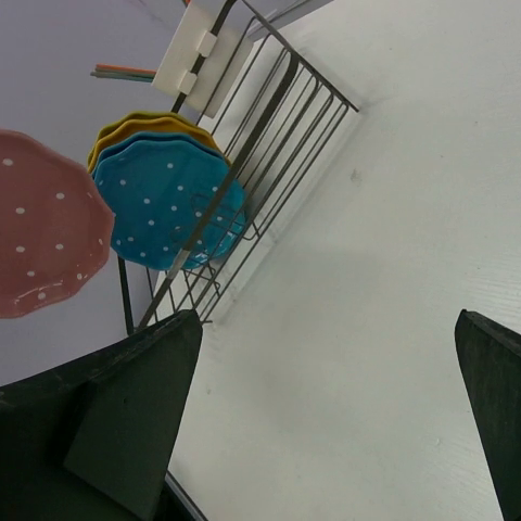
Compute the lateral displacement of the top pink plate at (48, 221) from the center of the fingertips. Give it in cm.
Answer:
left: 24.2 cm
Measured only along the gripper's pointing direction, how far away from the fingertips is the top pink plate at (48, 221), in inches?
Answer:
7.2 in
